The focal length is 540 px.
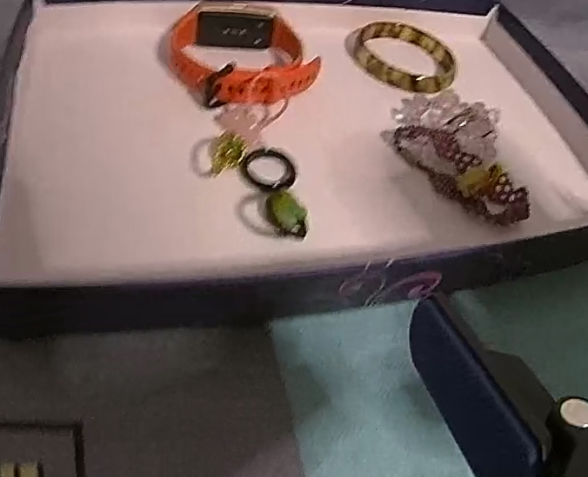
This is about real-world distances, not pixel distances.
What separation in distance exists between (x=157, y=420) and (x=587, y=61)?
0.386 metres

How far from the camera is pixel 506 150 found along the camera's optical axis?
264 millimetres

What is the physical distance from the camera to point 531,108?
29.8 cm

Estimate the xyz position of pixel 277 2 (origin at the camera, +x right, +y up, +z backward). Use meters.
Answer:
(-0.006, 0.131, -0.278)

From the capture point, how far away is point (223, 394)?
0.159 metres

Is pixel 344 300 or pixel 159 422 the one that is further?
pixel 344 300

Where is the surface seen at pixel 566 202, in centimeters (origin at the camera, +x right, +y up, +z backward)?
(14.1, 1.3, -25.0)

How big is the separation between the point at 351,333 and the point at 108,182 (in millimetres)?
106

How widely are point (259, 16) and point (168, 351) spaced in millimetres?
178

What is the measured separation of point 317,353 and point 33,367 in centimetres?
9.0

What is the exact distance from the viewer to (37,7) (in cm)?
23.4

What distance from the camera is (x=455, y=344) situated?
0.100 meters

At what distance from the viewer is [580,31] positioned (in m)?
0.440

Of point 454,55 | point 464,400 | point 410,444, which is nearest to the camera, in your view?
point 464,400

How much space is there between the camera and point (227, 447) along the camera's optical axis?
14.9 centimetres

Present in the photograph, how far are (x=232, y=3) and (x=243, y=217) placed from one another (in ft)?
0.436

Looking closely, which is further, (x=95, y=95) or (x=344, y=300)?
(x=95, y=95)

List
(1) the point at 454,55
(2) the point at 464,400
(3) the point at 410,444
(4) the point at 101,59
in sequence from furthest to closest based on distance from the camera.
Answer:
(1) the point at 454,55 → (4) the point at 101,59 → (3) the point at 410,444 → (2) the point at 464,400

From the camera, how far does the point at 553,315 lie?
0.668ft

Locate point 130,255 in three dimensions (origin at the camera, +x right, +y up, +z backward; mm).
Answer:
(-56, -6, -179)

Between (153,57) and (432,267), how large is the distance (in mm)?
170

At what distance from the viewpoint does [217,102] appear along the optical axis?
0.767 feet

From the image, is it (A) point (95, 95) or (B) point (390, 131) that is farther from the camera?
(B) point (390, 131)
